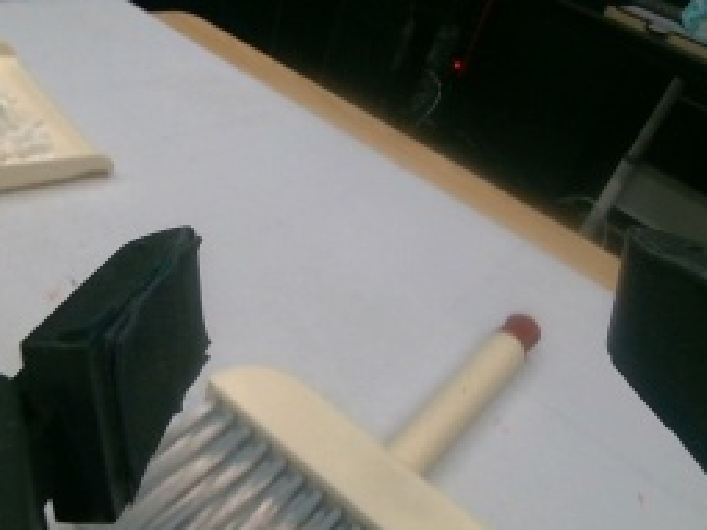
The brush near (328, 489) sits 229 mm from the camera.
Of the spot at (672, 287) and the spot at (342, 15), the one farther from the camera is the spot at (342, 15).
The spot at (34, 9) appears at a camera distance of 558 mm.
